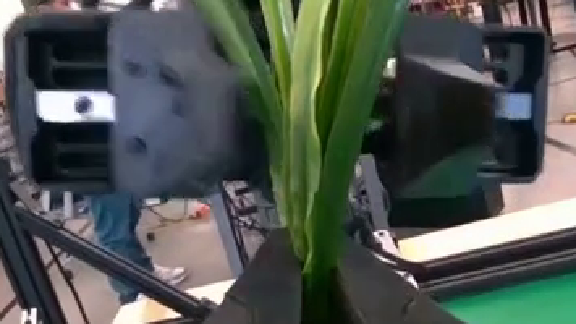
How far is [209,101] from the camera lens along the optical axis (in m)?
0.142

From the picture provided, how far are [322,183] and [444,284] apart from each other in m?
0.576

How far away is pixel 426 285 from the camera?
2.072 ft

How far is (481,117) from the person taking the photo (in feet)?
0.426

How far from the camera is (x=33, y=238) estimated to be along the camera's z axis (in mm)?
614

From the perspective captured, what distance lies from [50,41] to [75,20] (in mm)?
11

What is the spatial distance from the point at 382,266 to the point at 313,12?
47mm

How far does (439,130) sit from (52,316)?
0.618m

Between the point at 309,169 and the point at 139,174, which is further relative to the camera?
the point at 139,174

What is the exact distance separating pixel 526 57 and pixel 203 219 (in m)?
3.580

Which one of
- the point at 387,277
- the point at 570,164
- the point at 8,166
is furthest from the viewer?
the point at 570,164

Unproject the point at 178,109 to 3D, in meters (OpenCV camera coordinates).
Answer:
(-0.032, -0.015, 0.149)

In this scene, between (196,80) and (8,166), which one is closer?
(196,80)

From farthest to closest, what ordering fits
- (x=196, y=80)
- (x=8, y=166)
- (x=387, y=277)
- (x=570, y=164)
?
(x=570, y=164) → (x=8, y=166) → (x=196, y=80) → (x=387, y=277)

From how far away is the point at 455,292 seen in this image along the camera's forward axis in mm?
616

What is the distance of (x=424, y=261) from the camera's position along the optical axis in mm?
696

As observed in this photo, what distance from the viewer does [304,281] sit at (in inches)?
3.39

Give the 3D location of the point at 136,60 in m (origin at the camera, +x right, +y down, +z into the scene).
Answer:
(-0.045, -0.030, 0.151)

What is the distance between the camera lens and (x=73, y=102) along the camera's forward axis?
0.161 m

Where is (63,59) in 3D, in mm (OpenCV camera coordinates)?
(-72, -33, 162)

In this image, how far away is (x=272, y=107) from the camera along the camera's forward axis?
4.47 inches

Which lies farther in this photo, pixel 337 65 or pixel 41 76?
pixel 41 76
